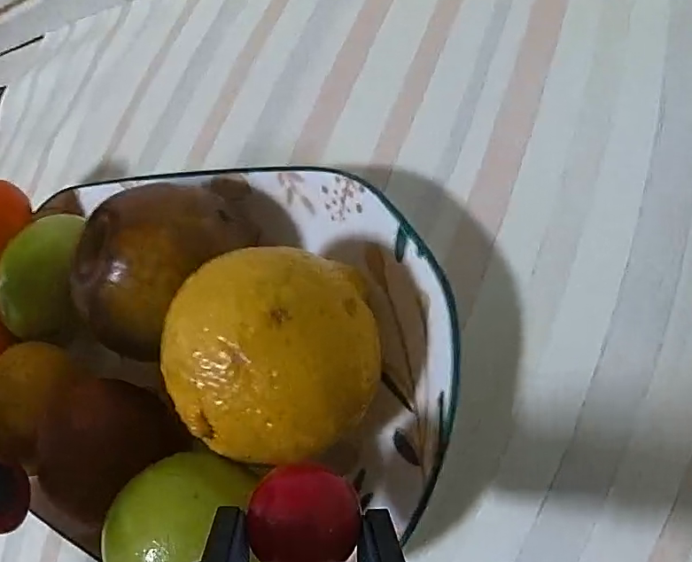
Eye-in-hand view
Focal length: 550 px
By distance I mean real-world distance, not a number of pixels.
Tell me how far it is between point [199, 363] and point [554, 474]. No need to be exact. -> ~0.11 m
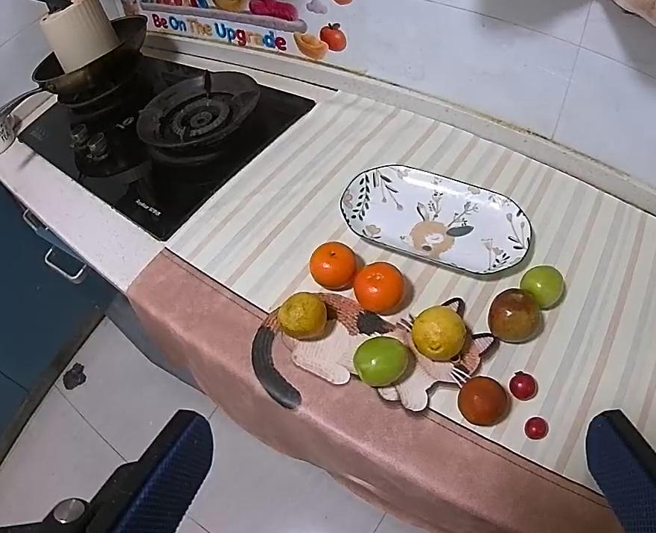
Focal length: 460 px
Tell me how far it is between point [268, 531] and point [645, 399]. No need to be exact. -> ~1.02 m
